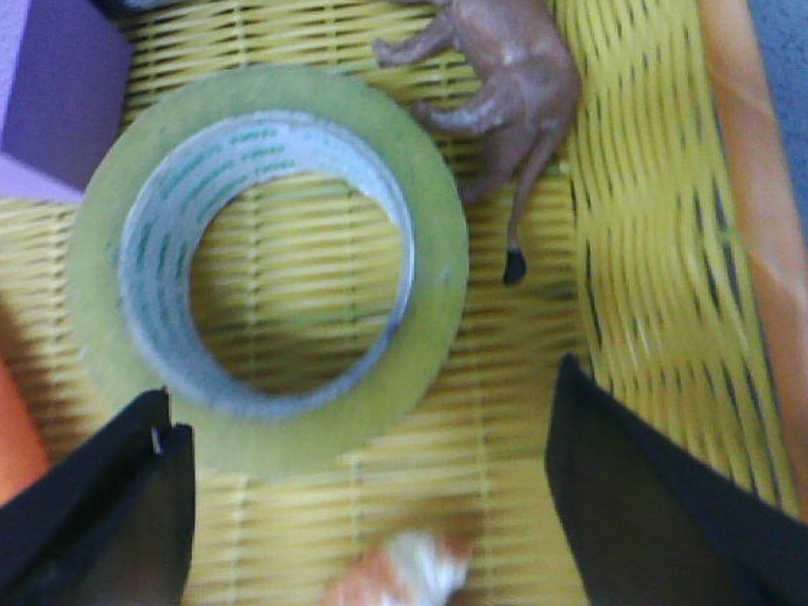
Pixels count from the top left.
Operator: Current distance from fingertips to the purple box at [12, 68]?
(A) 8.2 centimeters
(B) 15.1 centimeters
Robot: B
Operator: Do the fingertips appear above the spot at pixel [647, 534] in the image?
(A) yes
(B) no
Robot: A
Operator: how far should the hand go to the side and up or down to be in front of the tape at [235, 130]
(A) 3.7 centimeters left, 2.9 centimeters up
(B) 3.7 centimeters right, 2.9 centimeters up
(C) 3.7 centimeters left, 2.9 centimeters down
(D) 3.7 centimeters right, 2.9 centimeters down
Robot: A
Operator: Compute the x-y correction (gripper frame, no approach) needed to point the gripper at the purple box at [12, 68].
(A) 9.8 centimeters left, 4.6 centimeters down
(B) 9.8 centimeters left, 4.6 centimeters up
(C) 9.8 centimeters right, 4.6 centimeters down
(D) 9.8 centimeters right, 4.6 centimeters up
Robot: B
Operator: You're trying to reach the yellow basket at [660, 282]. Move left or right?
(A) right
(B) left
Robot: A
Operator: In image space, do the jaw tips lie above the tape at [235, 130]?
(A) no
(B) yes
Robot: A
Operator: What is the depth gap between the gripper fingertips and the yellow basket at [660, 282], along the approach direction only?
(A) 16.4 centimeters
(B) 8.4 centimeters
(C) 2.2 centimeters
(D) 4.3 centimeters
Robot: B
